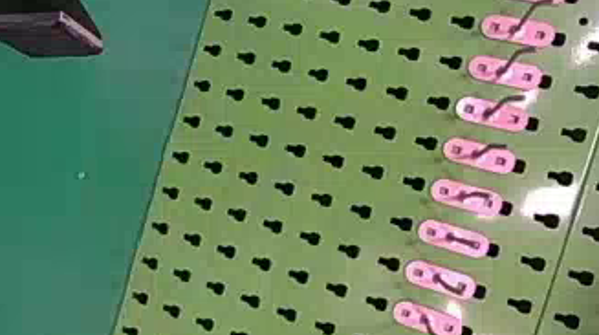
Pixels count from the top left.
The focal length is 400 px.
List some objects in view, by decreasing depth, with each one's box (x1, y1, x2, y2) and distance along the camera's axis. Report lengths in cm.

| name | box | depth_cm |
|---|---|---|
| pink oval tag | [418, 220, 496, 258] | 49.1 |
| pink oval tag | [405, 260, 478, 300] | 48.9 |
| pink oval tag | [469, 55, 544, 92] | 48.5 |
| pink oval tag | [430, 179, 507, 216] | 48.1 |
| pink oval tag | [443, 137, 524, 174] | 48.0 |
| pink oval tag | [456, 97, 529, 132] | 47.8 |
| pink oval tag | [482, 15, 555, 48] | 47.5 |

